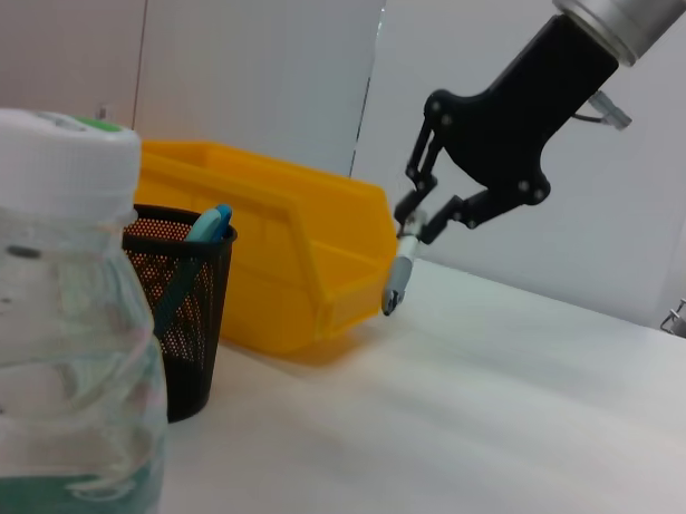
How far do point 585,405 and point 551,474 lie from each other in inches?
4.98

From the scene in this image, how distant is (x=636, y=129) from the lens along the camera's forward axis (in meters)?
0.768

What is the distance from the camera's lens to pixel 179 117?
591 mm

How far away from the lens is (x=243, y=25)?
63.8cm

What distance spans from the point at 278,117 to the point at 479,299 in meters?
0.293

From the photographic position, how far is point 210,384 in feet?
1.329

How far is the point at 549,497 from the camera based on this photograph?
14.97 inches

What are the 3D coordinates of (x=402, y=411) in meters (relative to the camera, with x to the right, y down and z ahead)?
(0.039, 0.101, 0.444)

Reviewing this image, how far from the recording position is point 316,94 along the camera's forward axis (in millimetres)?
789

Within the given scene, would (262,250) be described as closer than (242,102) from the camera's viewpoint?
Yes

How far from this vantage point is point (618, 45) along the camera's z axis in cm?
33.6

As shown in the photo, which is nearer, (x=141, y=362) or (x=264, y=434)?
(x=141, y=362)

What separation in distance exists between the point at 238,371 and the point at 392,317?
20.8 cm

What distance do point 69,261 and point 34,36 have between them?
0.370 metres

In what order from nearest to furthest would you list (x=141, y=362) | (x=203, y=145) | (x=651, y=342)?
1. (x=141, y=362)
2. (x=203, y=145)
3. (x=651, y=342)

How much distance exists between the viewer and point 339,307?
1.526 feet

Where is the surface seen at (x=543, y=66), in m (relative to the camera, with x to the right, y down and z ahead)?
(0.104, -0.100, 0.358)

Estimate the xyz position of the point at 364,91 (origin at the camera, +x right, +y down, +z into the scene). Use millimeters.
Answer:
(27, -214, 882)

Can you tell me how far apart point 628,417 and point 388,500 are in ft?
0.822

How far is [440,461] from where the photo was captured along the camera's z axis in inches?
15.50

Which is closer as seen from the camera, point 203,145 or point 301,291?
point 301,291

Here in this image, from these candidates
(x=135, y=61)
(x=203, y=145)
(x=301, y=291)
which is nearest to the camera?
(x=301, y=291)

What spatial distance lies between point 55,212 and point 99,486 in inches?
2.25
